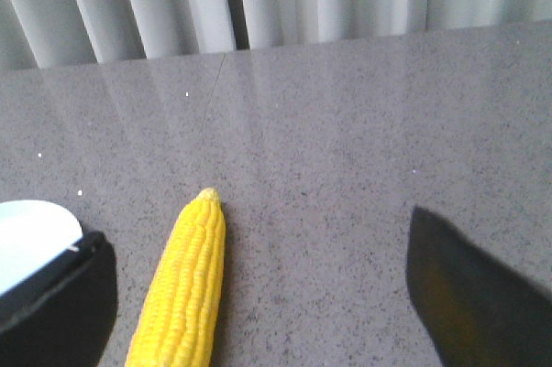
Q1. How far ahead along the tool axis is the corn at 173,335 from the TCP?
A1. approximately 11.3 cm

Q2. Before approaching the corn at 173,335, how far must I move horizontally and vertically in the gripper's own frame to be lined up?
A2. left by 5.2 cm; down by 13.5 cm

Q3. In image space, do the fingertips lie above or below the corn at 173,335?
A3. above

